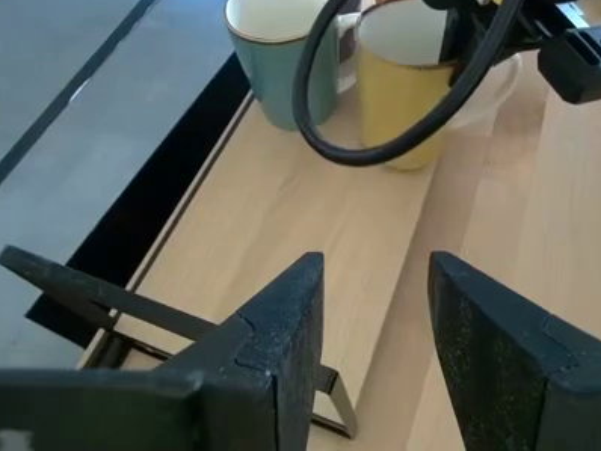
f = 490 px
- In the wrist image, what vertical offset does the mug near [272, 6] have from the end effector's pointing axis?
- up by 5.6cm
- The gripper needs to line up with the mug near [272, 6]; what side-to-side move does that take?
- left by 5.8cm
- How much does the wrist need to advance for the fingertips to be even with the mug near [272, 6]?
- 33.2cm
